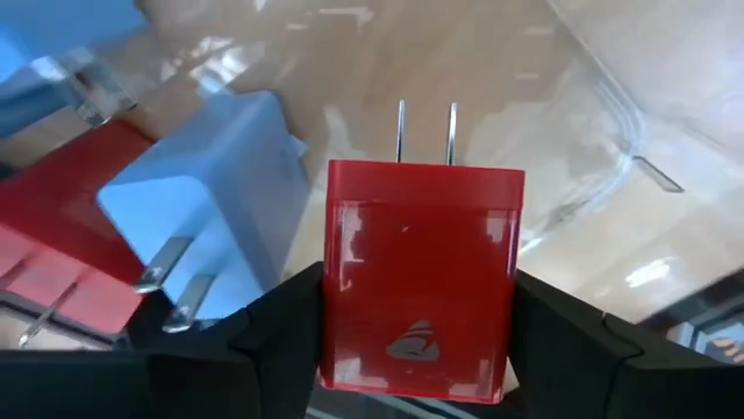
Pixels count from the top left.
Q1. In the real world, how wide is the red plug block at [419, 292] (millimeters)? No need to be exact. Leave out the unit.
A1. 44

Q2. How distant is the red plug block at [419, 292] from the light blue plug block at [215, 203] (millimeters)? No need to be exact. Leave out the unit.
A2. 50

